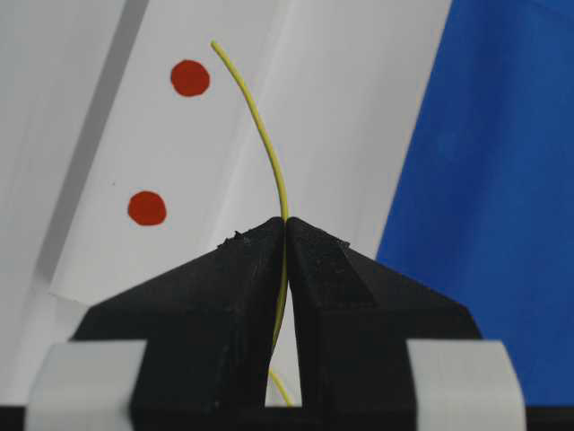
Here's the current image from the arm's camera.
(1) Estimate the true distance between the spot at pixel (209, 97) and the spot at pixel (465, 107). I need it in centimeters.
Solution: ~14.0 cm
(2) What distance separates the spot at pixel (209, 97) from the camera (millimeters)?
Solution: The spot at pixel (209, 97) sits about 254 mm away.
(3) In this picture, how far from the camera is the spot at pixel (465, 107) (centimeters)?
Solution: It's roughly 30.4 cm from the lens.
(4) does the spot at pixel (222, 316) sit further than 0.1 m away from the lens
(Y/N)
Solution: N
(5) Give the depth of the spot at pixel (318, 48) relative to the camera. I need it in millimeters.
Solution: It's about 290 mm away.
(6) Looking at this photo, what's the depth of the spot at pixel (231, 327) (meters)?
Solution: Its depth is about 0.071 m.
